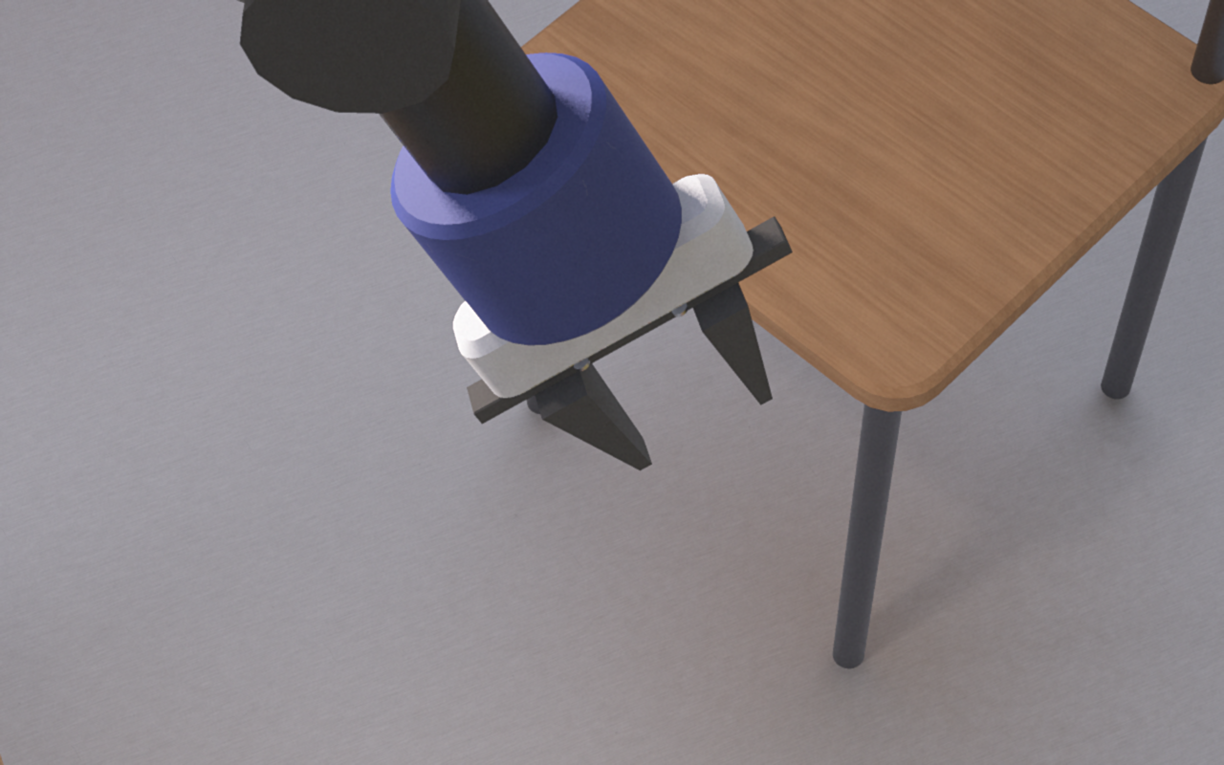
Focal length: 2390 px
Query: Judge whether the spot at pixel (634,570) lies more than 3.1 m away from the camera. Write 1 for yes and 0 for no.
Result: 0
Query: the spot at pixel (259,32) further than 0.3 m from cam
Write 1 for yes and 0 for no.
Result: 1
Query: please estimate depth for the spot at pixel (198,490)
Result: ~2.20 m
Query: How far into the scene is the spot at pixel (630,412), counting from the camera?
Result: ~2.23 m
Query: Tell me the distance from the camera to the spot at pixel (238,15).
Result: ~2.50 m
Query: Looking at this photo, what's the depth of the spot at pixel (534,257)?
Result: ~0.65 m
